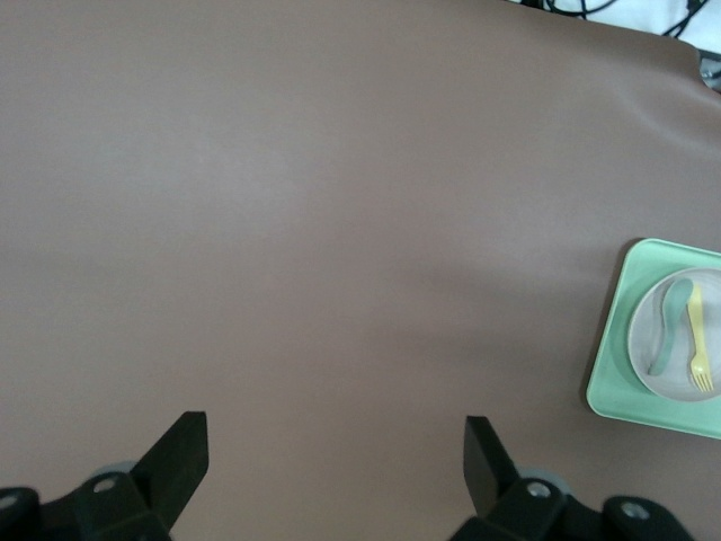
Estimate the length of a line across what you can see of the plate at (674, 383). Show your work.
True size ≈ 18.7 cm
Edge pixels: (674, 273), (674, 399)
Size in the image = 399 − 273 = 126 px
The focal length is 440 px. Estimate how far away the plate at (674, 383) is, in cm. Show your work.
Depth = focal length × true size / size in the image = 440 × 18.7 / 126 = 65.3 cm
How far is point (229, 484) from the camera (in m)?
0.630
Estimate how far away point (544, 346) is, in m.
0.629
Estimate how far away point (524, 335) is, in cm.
62.6
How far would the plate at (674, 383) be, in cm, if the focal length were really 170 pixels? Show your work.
Depth = focal length × true size / size in the image = 170 × 18.7 / 126 = 25.2 cm
